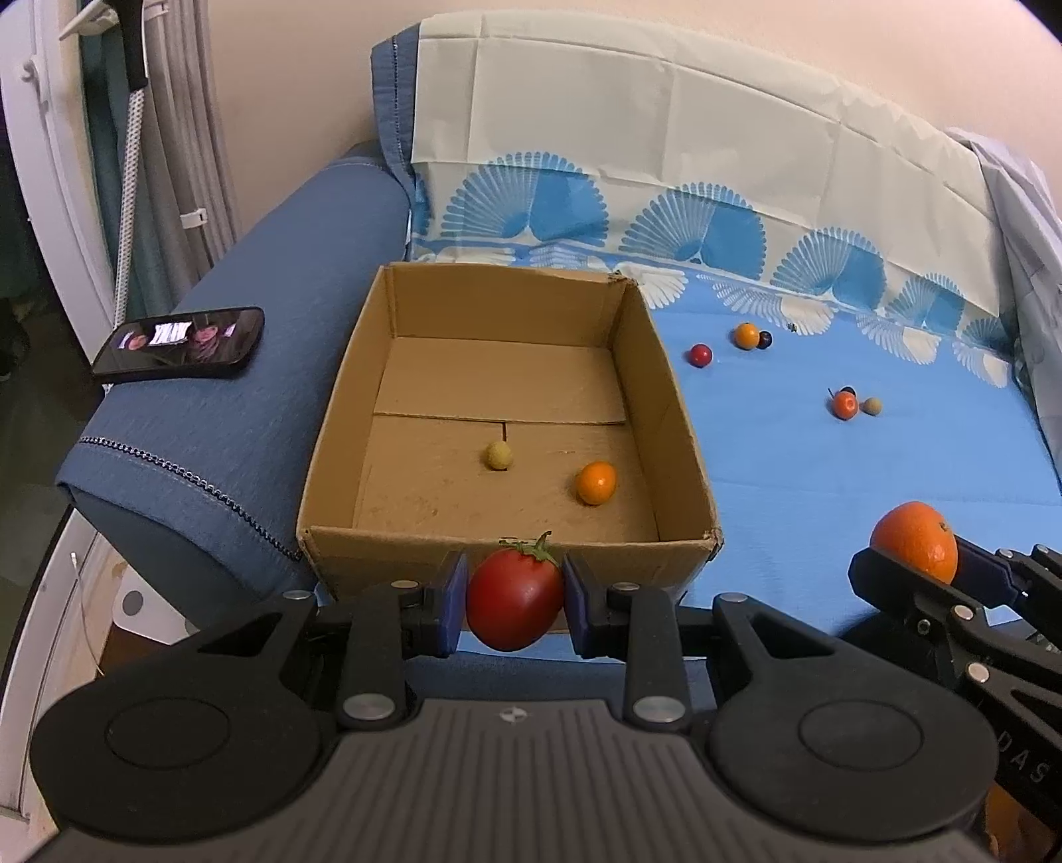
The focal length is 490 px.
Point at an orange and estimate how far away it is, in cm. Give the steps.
Location: (595, 483)
Edge pixels: (596, 461), (596, 505)
Apparent span = 505 - 461 = 44 px
Real span: about 3.9 cm
Distance from the camera = focal length * real span / apparent span = 490 * 3.9 / 44 = 43.4 cm
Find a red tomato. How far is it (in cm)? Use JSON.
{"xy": [514, 601], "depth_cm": 13.0}
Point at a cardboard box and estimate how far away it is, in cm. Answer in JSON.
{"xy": [462, 358], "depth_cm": 56.6}
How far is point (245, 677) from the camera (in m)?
0.06
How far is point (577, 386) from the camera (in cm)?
55.0
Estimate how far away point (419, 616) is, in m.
0.10
